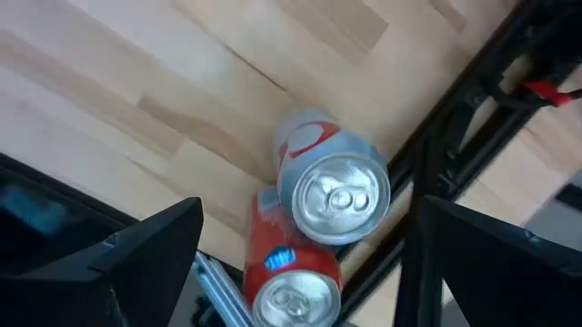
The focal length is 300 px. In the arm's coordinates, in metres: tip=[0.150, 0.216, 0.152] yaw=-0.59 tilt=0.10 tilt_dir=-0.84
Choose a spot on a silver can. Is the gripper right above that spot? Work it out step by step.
Silver can: pixel (332, 189)
Spot straight below the gripper: (298, 158)
Error right in the image ≈ 0.017 m
Error up in the image ≈ -0.013 m
Image right, in the arm's axes = (cos(yaw), sin(yaw)) = (cos(-0.59), sin(-0.59)) = (0.831, -0.556)
Image up, in the arm's axes = (-sin(yaw), cos(yaw)) = (0.556, 0.831)
Move = error right × image right + error up × image up = 0.017 × (0.831, -0.556) + (-0.013) × (0.556, 0.831) = (0.007, -0.020) m
New position = tip + move = (0.150, 0.216) + (0.007, -0.020) = (0.157, 0.196) m
Distance to move = √(0.007² + (-0.020)²) = 0.021 m
Lined up (within 0.02 m)? 0.021 ≥ 0.02, so no
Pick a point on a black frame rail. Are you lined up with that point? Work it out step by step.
Black frame rail: pixel (455, 118)
Spot straight below the gripper: (298, 158)
Error right in the image ≈ 0.145 m
Error up in the image ≈ -0.001 m
Image right, in the arm's axes = (cos(yaw), sin(yaw)) = (cos(-0.59), sin(-0.59)) = (0.831, -0.556)
Image up, in the arm's axes = (-sin(yaw), cos(yaw)) = (0.556, 0.831)
Move = error right × image right + error up × image up = 0.145 × (0.831, -0.556) + (-0.001) × (0.556, 0.831) = (0.120, -0.081) m
New position = tip + move = (0.150, 0.216) + (0.120, -0.081) = (0.270, 0.135) m
Distance to move = √(0.120² + (-0.081)²) = 0.145 m
Lined up (within 0.02 m)? 0.145 ≥ 0.02, so no
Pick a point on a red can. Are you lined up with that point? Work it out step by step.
Red can: pixel (288, 282)
Spot straight below the gripper: (298, 158)
Error right in the image ≈ -0.007 m
Error up in the image ≈ -0.071 m
Image right, in the arm's axes = (cos(yaw), sin(yaw)) = (cos(-0.59), sin(-0.59)) = (0.831, -0.556)
Image up, in the arm's axes = (-sin(yaw), cos(yaw)) = (0.556, 0.831)
Move = error right × image right + error up × image up = -0.007 × (0.831, -0.556) + (-0.071) × (0.556, 0.831) = (-0.045, -0.055) m
New position = tip + move = (0.150, 0.216) + (-0.045, -0.055) = (0.105, 0.161) m
Distance to move = √((-0.045)² + (-0.055)²) = 0.071 m
Lined up (within 0.02 m)? 0.071 ≥ 0.02, so no
